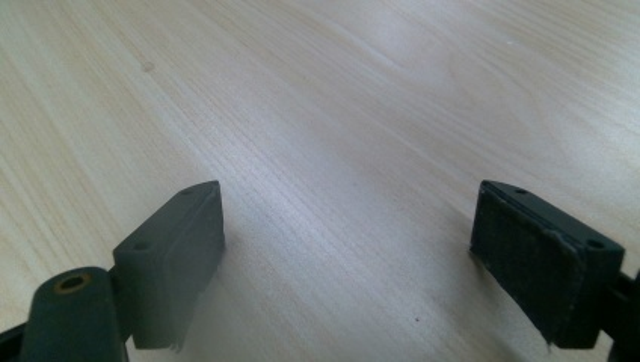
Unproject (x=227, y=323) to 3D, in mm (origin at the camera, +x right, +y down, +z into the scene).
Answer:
(-26, 40, 92)

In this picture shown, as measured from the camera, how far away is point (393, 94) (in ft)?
0.440

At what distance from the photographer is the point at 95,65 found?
0.143 meters

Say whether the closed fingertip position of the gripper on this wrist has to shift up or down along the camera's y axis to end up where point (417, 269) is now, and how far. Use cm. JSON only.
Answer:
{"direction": "down", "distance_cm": 2.0}

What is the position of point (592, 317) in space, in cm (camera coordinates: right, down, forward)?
(5.1, 2.5, 6.1)

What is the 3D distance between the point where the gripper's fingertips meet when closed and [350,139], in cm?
2.5

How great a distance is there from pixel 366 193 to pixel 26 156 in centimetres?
12.5

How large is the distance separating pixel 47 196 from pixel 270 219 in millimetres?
78

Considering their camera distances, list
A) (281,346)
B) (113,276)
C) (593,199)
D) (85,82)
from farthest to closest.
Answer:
(85,82) → (593,199) → (281,346) → (113,276)

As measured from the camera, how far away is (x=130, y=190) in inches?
4.44

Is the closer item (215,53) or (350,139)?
(350,139)

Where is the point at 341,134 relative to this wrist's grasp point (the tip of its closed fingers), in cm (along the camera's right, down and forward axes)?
(0.0, -2.4, 1.2)

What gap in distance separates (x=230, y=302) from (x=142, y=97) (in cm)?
9.2

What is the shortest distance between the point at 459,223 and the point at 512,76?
0.251 feet

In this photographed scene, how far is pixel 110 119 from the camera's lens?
128 millimetres

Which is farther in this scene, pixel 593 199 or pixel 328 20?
pixel 328 20

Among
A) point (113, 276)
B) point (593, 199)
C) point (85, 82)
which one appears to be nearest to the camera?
point (113, 276)

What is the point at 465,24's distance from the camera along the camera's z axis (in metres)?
0.156

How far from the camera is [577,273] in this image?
0.192 ft

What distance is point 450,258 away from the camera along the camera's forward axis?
10.1cm

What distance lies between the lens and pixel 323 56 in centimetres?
14.5

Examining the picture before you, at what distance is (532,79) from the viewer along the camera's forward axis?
0.139 meters

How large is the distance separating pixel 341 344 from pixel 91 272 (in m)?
0.063

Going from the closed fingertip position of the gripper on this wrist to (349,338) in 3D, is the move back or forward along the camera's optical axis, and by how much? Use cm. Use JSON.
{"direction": "back", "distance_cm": 2.2}

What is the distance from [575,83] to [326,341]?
0.472 ft

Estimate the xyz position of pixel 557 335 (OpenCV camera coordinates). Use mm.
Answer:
(46, 30, 63)

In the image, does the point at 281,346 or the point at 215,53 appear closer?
the point at 281,346
